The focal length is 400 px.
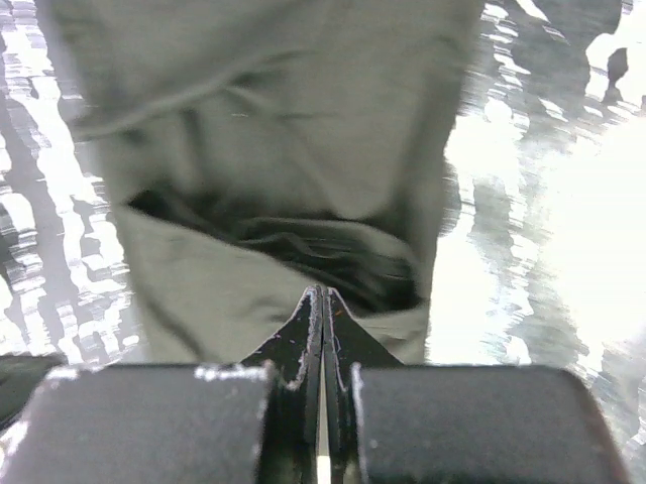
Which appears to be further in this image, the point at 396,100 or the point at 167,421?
the point at 396,100

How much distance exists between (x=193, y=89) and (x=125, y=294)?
16.0 centimetres

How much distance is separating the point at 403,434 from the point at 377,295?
0.195 metres

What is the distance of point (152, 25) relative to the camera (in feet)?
0.664

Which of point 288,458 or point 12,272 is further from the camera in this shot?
point 12,272

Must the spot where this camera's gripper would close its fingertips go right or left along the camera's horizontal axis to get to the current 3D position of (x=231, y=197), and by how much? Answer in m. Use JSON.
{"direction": "left", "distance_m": 0.054}

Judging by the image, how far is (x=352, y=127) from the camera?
20.1 centimetres

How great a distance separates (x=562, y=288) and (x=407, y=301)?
8.4 cm

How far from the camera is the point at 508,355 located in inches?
9.32

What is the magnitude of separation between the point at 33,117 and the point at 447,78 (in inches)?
9.69

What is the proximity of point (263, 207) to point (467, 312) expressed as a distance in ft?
0.438

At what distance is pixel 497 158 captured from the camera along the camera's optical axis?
0.195m

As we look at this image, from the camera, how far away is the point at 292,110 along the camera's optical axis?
20.5cm

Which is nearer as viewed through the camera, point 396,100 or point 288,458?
point 288,458

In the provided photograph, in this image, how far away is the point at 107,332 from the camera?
305 millimetres

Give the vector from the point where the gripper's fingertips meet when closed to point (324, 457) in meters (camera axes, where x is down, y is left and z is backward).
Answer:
(0.028, -0.001, 0.062)

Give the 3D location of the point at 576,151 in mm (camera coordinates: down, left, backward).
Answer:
(-45, -118, -186)

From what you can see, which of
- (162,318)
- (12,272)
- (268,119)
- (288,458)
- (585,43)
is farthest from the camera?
(12,272)

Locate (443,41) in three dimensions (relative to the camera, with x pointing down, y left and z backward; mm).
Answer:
(-94, -53, -180)

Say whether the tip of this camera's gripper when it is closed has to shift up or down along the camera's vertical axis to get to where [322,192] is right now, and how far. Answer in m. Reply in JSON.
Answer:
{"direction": "up", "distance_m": 0.049}

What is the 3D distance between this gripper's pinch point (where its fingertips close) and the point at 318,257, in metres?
0.075

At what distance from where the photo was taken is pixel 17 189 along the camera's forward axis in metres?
0.268

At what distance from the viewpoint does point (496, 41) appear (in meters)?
0.175

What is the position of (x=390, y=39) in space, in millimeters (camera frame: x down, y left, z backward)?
(-96, -29, -183)

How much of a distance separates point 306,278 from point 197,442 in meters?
0.186

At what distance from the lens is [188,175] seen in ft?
0.759

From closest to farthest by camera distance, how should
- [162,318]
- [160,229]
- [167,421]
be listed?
[167,421] < [160,229] < [162,318]
